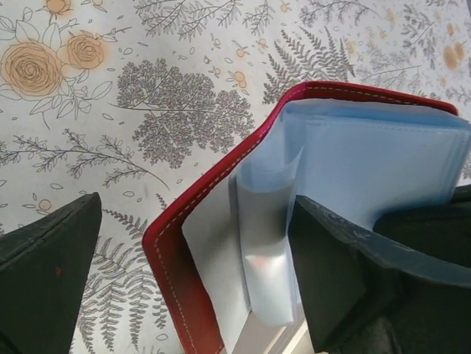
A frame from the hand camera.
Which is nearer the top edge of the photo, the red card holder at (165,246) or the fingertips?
the fingertips
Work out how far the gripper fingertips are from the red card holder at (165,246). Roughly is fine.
42 millimeters
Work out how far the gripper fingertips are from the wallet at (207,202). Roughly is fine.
33 millimeters
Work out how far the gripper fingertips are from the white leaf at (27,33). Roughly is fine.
185 millimeters
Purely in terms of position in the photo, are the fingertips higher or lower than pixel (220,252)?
higher
